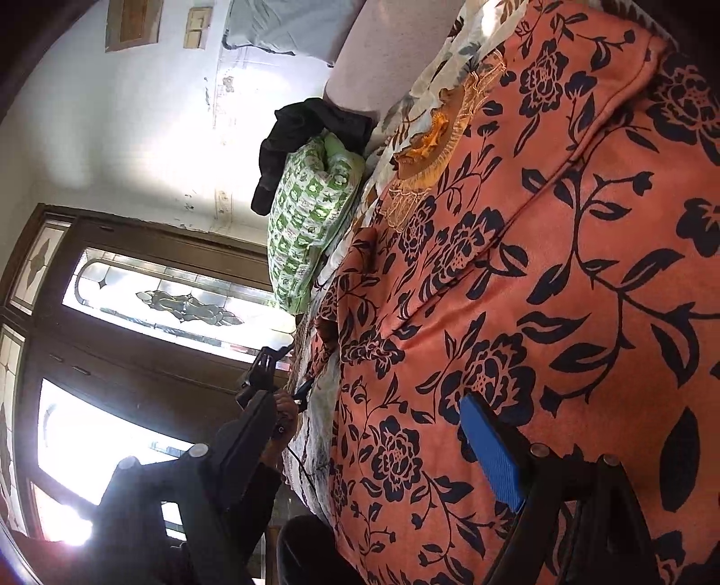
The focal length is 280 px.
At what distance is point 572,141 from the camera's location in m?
0.09

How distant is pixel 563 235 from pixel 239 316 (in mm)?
1302

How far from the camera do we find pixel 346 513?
0.26 metres

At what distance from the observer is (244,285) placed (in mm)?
1259

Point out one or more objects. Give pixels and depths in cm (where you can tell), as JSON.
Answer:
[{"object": "pillow", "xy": [311, 216], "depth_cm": 58.5}, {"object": "black garment", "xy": [306, 140], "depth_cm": 59.6}, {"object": "window", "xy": [158, 293]}, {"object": "orange cloth", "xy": [540, 293], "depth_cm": 12.0}]

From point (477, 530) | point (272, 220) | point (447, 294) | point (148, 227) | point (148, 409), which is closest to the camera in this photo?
point (477, 530)

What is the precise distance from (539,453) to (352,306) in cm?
29.2

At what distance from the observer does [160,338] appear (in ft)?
3.29

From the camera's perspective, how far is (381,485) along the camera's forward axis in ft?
0.68

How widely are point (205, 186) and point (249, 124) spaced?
453mm

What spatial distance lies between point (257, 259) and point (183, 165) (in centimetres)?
62.4

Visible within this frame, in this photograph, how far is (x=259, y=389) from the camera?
0.48 m

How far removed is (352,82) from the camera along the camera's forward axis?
1.384 ft

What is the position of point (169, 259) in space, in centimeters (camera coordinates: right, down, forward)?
(-99.2, -29.4, 112.8)

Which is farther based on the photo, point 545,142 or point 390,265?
point 390,265

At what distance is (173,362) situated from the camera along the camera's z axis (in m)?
1.00

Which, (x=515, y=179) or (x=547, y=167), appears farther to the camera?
(x=515, y=179)

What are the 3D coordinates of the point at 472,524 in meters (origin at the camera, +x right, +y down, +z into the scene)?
(0.057, 0.109, 0.108)
